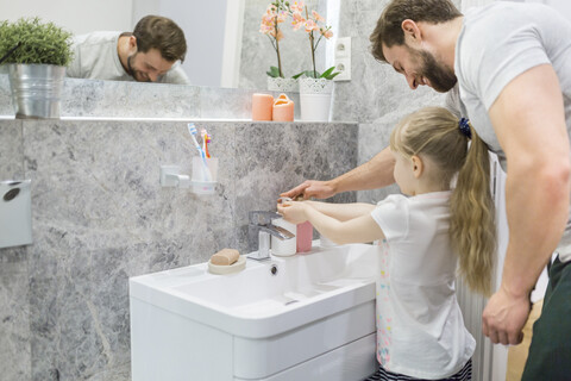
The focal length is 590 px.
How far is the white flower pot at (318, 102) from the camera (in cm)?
202.3
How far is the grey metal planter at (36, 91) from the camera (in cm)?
125.8
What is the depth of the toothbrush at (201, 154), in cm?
153.7
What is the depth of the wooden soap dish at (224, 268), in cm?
153.3
